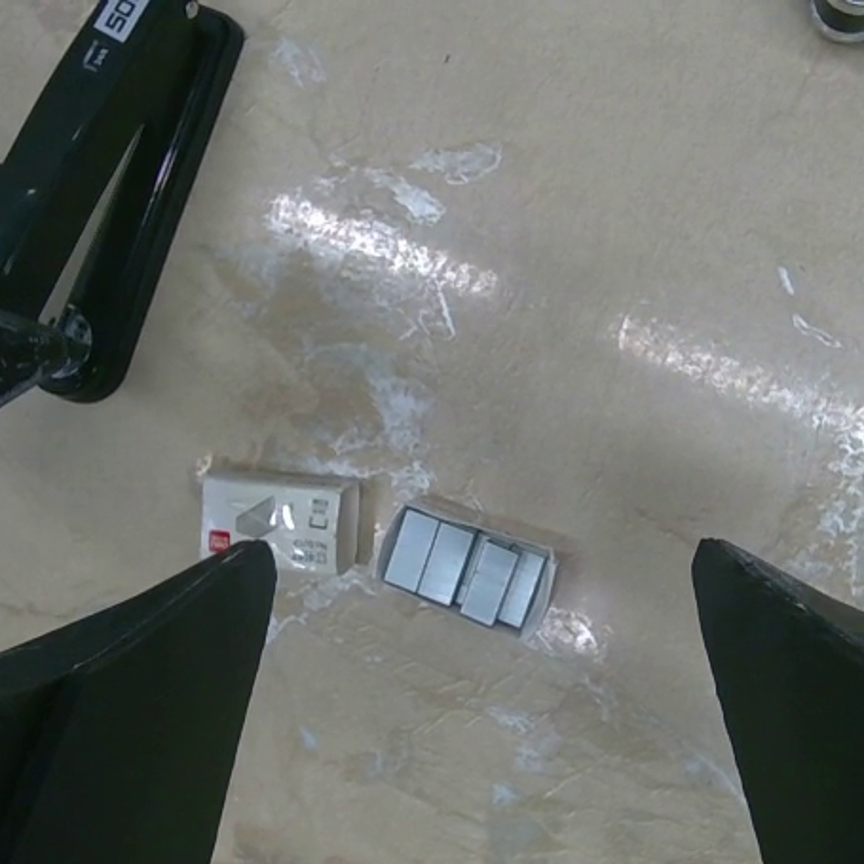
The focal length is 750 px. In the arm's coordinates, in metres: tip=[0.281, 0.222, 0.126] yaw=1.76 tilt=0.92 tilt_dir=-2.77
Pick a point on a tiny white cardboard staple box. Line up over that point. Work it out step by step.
Tiny white cardboard staple box: pixel (302, 513)
Spot straight below the gripper: (558, 524)
Gap right in the picture ≈ -0.087 m
Gap up in the picture ≈ 0.003 m
Picture right, in the arm's axes = (cos(yaw), sin(yaw)) = (cos(1.76), sin(1.76)) = (-0.188, 0.982)
Picture up, in the arm's axes = (-sin(yaw), cos(yaw)) = (-0.982, -0.188)
Move = gap right × picture right + gap up × picture up = -0.087 × (-0.188, 0.982) + 0.003 × (-0.982, -0.188) = (0.013, -0.086) m
Goal = tip + move = (0.281, 0.222) + (0.013, -0.086) = (0.294, 0.136) m
Length of the move = √(0.013² + (-0.086)²) = 0.087 m
Lined up before moving (within 0.02 m)? 0.087 ≥ 0.02, so no
